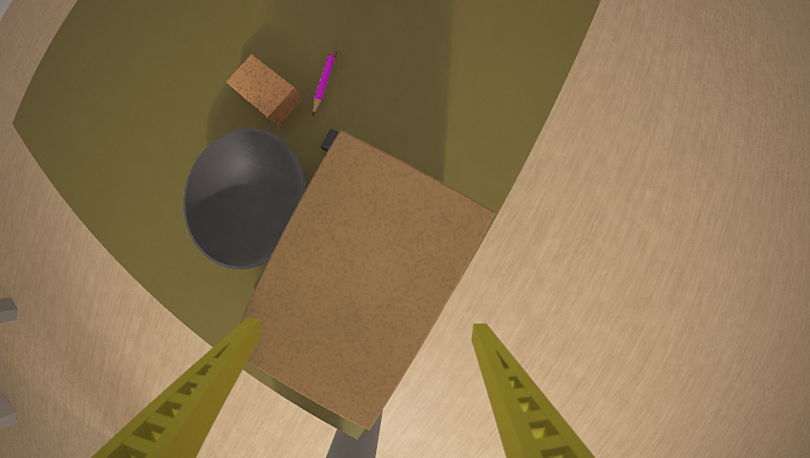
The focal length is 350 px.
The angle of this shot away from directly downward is 2 degrees.
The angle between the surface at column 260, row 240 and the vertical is 51 degrees.
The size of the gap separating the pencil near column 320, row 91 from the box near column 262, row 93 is 0.014 m.
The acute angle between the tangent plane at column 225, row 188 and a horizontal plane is 41 degrees.
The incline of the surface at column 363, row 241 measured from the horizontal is 0 degrees.
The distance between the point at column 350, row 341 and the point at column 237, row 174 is 0.308 m.
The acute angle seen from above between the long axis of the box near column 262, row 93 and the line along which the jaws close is 40 degrees.
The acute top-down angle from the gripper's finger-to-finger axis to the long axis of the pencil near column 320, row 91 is 78 degrees.
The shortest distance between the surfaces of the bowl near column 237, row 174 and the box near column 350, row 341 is 0.052 m.
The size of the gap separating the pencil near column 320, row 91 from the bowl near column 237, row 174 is 0.057 m.
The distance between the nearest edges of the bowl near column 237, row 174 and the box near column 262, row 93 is 0.023 m.
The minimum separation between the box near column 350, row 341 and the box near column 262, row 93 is 0.152 m.
